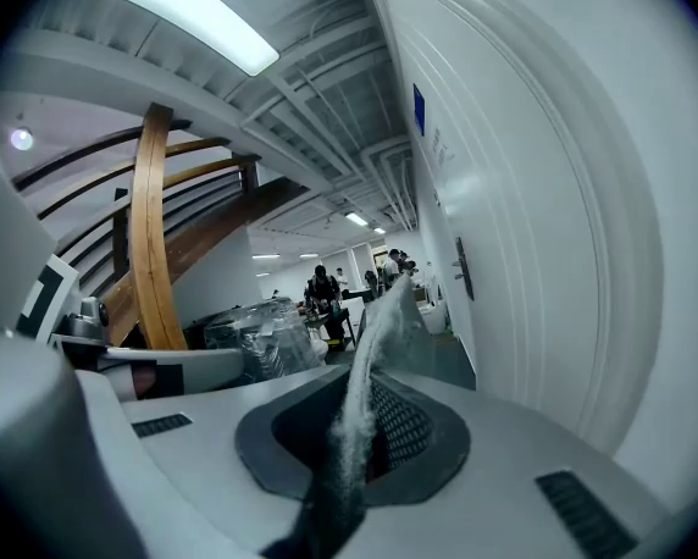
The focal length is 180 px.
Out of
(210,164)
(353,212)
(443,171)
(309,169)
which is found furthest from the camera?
(353,212)

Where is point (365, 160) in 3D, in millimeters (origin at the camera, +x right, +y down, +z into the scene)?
(163, -1251, 1732)

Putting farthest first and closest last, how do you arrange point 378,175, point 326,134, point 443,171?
point 378,175 > point 326,134 > point 443,171

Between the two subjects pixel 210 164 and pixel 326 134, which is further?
pixel 326 134

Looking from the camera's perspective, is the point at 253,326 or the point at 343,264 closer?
the point at 253,326

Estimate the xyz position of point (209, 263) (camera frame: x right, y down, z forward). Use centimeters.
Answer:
(-183.6, -20.8, 211.9)

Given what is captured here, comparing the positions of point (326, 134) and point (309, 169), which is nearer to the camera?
point (326, 134)

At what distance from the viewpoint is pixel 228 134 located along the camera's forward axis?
3.388 ft

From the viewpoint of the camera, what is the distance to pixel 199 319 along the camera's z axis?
183.7cm

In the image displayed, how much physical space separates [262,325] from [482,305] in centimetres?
130.8

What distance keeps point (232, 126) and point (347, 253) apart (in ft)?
12.900

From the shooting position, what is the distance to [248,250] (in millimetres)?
2802

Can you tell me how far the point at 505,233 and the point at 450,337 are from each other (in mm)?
2384

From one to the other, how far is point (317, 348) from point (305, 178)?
1968 mm

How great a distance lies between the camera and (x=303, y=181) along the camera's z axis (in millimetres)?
2063

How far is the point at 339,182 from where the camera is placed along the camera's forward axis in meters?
2.372

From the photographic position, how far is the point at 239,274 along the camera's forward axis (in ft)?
8.413

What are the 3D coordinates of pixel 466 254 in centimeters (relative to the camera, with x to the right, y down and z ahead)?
(56.9, -12.0, 79.3)

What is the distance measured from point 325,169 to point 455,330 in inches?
109.88

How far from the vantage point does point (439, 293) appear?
311.4 centimetres

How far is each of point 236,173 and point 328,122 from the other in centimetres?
228.2

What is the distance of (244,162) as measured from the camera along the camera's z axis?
127.8 centimetres

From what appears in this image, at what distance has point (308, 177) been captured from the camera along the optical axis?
2.014 metres
